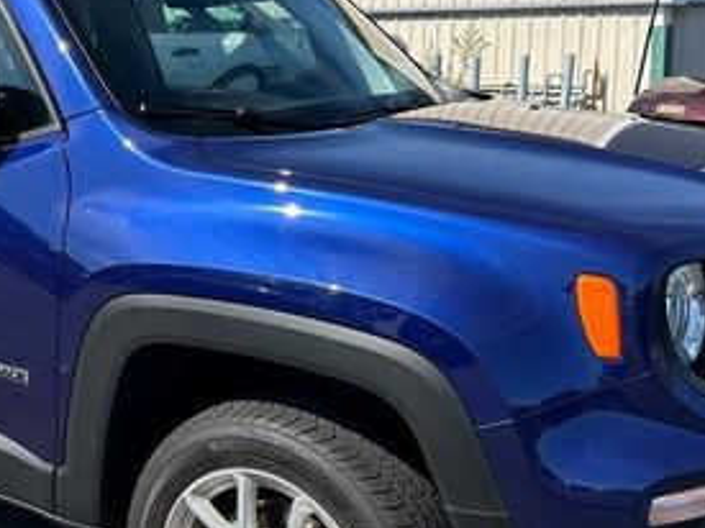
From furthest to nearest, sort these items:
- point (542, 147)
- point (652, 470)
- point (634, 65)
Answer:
point (634, 65) > point (542, 147) > point (652, 470)

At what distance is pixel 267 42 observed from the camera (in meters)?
3.54

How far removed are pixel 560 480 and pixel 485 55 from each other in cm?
1445

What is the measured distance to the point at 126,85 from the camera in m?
2.93

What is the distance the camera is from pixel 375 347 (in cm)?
242

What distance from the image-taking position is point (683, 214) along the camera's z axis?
2.65 m

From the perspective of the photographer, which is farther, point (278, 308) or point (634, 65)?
point (634, 65)

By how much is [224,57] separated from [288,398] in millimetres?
1068

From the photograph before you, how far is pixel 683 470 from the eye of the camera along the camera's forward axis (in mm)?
2371

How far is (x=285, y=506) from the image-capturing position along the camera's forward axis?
2.73 meters

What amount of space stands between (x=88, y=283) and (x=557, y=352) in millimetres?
1034

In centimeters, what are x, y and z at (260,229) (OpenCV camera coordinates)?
(-19, -7, 254)

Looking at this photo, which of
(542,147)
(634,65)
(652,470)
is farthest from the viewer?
(634,65)

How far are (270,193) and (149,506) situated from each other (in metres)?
0.77

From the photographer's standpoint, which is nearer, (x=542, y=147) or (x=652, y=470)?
(x=652, y=470)

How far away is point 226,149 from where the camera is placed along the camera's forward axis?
2.79 metres

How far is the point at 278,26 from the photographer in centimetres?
363

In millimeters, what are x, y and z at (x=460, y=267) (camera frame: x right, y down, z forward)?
(200, 6, 2398)

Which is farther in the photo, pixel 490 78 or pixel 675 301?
pixel 490 78

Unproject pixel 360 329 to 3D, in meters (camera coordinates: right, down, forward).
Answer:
(0.01, 0.13, 2.44)

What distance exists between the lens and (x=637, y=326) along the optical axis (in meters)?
2.38

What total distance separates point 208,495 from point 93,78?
101cm

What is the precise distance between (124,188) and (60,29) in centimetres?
51
